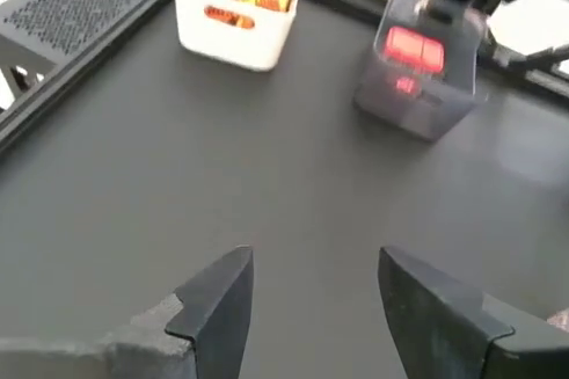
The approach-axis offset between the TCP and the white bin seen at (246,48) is 0.371 metres.
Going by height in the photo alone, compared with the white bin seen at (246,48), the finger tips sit lower.
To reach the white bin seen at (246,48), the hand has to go left.
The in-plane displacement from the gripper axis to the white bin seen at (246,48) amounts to 0.052 metres to the left and 0.076 metres up.
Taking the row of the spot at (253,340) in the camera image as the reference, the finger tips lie above it.
